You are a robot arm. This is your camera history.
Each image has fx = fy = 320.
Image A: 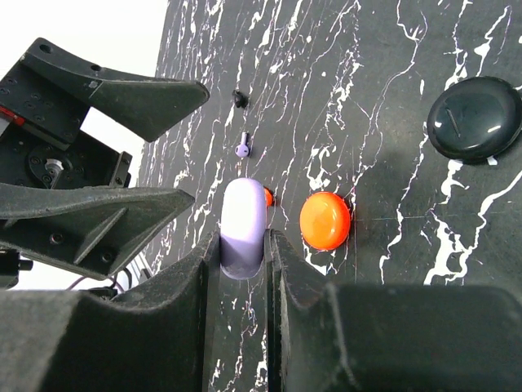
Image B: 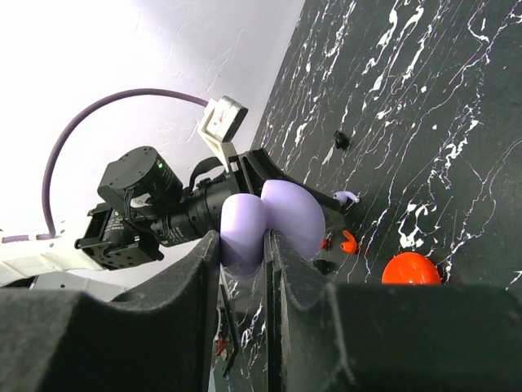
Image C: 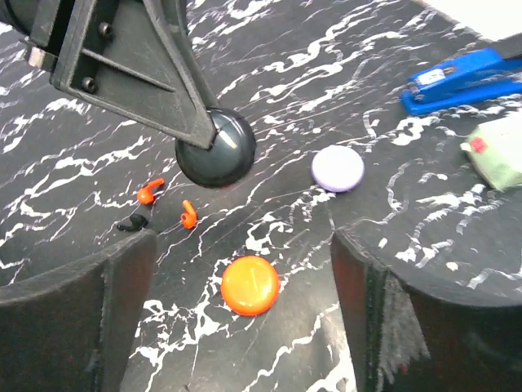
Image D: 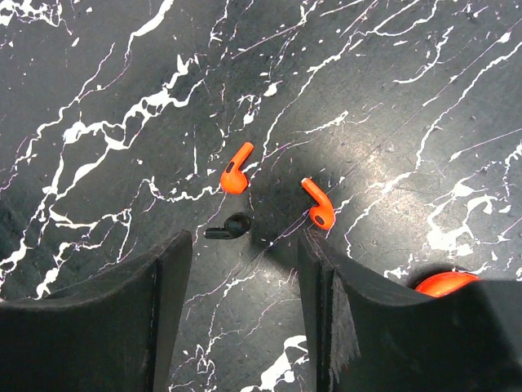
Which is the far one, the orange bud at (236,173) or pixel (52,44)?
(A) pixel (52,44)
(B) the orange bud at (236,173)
A
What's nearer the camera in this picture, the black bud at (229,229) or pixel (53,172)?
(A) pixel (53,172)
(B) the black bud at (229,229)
B
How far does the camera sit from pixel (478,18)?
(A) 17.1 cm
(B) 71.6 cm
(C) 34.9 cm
A
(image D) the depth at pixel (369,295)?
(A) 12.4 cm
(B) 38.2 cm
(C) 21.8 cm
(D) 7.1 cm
D
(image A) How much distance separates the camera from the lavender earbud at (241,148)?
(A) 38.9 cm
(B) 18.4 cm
A
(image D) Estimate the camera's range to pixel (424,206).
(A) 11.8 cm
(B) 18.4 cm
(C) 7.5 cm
B
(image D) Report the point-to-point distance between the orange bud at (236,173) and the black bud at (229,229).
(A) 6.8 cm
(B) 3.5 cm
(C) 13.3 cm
B
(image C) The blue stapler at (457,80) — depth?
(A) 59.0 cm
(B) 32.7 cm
B
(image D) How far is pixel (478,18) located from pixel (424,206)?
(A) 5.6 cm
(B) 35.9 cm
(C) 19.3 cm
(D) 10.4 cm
D
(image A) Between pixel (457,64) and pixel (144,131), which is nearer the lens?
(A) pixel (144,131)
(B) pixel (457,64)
B
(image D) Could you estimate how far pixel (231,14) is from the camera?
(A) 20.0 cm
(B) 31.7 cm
A
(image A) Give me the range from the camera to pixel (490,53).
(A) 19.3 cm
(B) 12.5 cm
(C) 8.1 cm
A
